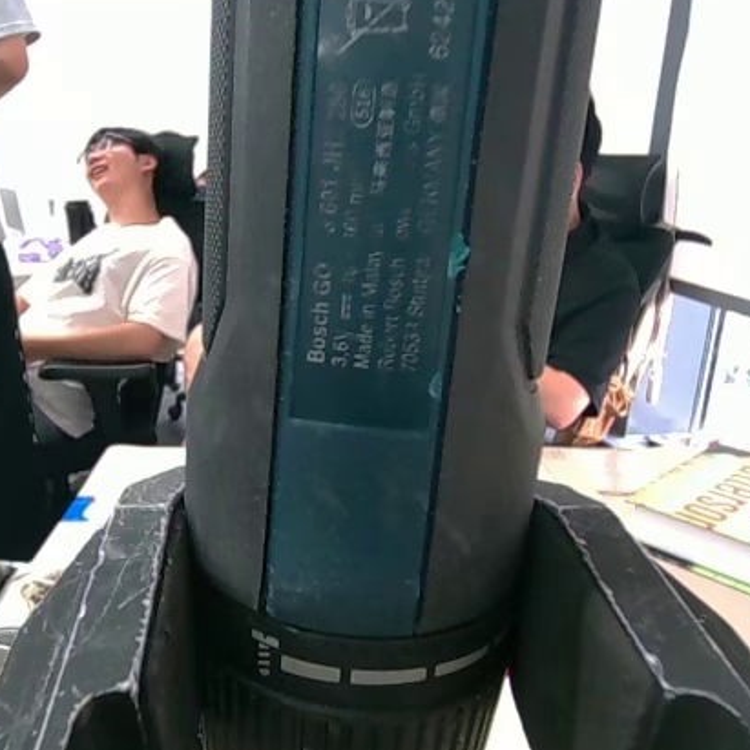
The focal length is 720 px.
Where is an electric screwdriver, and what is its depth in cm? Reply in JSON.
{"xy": [398, 112], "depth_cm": 5.8}
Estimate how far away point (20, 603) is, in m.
0.313
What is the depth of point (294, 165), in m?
0.060
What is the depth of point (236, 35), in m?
0.062
